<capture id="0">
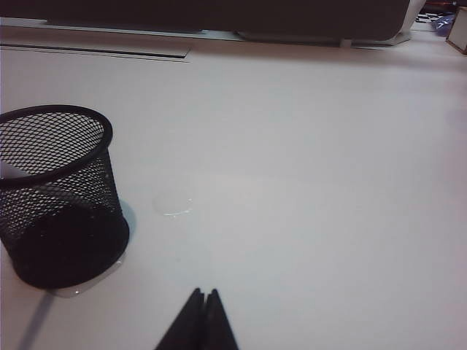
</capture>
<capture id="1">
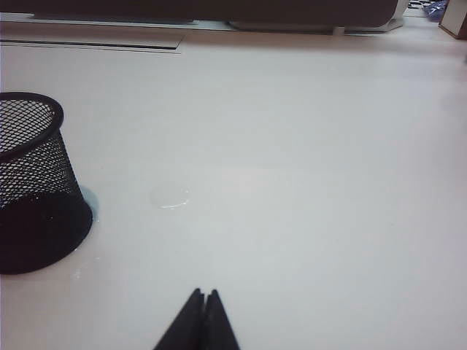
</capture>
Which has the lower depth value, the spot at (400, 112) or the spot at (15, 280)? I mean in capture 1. Pretty sure it's the spot at (15, 280).
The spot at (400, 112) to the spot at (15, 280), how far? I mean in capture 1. Around 45.3 cm, point to point.
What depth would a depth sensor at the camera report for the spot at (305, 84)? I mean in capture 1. Around 50.8 cm.
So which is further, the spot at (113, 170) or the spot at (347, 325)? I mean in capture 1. It would be the spot at (113, 170).
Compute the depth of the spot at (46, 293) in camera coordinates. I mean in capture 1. About 22.4 cm from the camera.
